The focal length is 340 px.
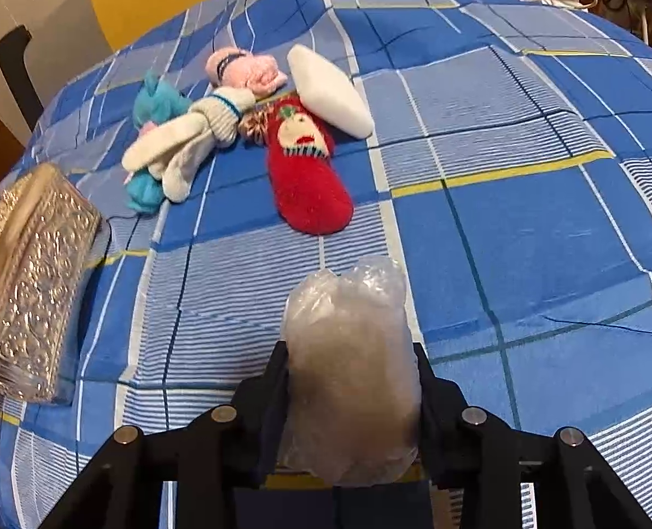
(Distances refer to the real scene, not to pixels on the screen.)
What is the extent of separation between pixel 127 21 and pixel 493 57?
0.971m

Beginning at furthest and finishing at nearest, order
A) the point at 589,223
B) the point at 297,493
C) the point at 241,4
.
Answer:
1. the point at 241,4
2. the point at 589,223
3. the point at 297,493

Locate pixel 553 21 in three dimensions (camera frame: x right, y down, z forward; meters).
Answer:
(0.288, -0.318, 0.271)

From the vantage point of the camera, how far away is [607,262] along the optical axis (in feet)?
0.439

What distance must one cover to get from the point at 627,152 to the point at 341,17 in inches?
13.37

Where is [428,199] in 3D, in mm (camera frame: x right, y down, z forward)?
(60, -39, 190)

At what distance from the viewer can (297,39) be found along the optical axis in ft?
1.224

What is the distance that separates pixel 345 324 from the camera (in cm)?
9.2

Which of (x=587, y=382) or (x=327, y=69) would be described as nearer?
(x=587, y=382)

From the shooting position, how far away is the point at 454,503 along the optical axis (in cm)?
10.5

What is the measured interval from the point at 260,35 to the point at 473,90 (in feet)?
1.186

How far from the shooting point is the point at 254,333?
0.175 m

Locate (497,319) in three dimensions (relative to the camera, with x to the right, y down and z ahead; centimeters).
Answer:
(7.9, 2.6, 14.0)

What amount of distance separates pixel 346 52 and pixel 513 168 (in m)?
0.236

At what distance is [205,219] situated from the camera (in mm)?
237

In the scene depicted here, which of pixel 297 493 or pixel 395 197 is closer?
pixel 297 493

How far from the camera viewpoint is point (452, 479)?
0.061 meters

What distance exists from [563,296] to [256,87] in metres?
0.307

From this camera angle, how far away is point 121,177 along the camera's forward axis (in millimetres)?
319

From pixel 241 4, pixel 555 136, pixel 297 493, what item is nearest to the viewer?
pixel 297 493

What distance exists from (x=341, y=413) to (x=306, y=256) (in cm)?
11.7

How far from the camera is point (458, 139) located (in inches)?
8.17
